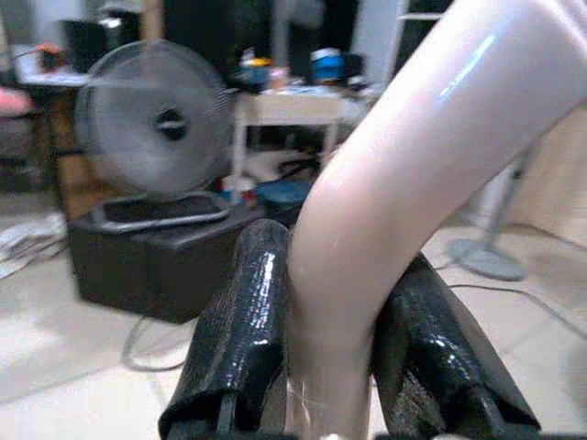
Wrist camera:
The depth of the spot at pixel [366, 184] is 2.4 in.
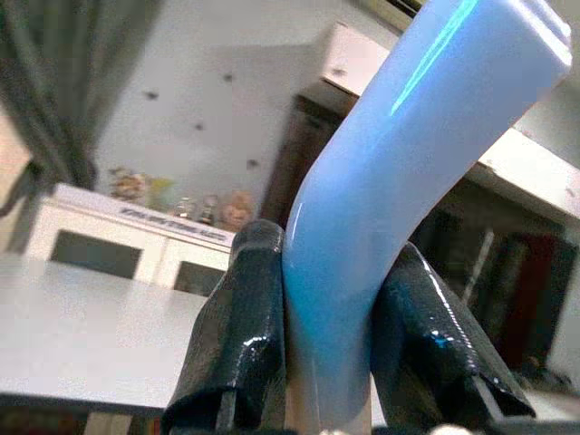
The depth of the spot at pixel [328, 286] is 2.6 in.
